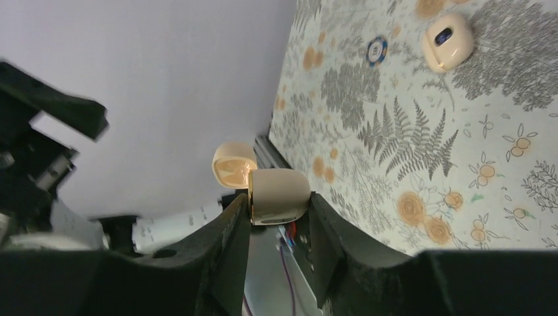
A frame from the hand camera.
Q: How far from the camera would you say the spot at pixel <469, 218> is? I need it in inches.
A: The camera is 10.8 inches from the spot at pixel <469, 218>.
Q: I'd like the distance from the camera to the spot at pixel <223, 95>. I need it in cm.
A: Roughly 75.9 centimetres from the viewpoint.
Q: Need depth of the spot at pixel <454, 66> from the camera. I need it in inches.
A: About 11.1 inches from the camera.
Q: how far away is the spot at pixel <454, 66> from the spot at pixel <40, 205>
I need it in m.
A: 0.410 metres
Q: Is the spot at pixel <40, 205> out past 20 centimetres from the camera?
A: yes
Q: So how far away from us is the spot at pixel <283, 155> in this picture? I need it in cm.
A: Its depth is about 67.7 centimetres.
